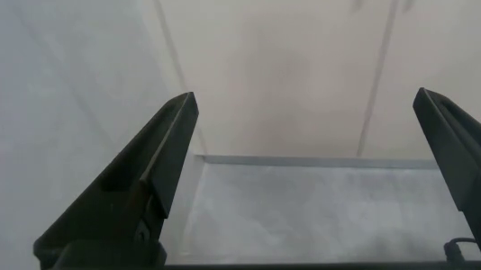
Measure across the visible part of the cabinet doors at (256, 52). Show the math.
True span ≈ 36.5 cm
Edge pixels: (178, 52), (377, 52)
Apparent span = 377 - 178 = 199 px
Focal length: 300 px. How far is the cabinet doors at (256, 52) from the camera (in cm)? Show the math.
Depth = focal length * true span / apparent span = 300 * 36.5 / 199 = 55.0 cm
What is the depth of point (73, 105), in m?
0.36
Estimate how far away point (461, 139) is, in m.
0.10
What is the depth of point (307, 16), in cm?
48.8
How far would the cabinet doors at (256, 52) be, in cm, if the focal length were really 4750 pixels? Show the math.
Depth = focal length * true span / apparent span = 4750 * 36.5 / 199 = 871.2 cm
